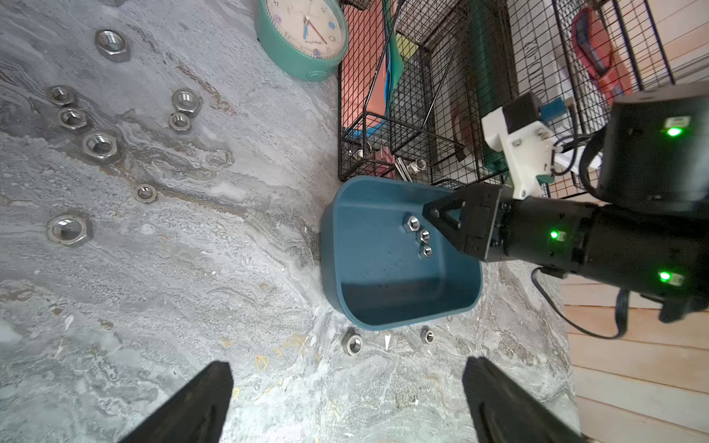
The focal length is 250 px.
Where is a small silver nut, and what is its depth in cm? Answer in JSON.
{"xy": [67, 228], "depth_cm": 20.8}
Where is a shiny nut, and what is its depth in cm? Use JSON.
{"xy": [72, 117], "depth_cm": 22.2}
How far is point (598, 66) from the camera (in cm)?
27.1
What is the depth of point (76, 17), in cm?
23.6
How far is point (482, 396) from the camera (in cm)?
8.4
